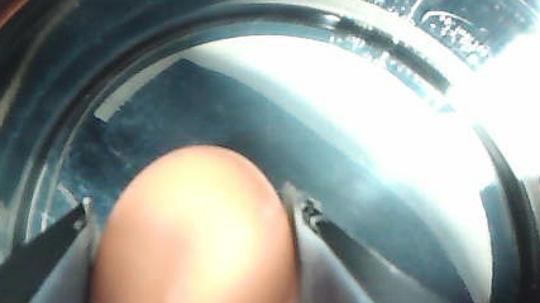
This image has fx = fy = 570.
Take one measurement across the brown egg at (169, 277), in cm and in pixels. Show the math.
Actual span ≈ 4.0 cm
Opposite edges: (91, 285), (295, 266)
Span in the image = sqrt((295 - 91)^2 + (285 - 266)^2) = 205 px
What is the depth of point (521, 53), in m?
0.138
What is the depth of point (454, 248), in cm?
16.2
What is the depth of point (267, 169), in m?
0.168
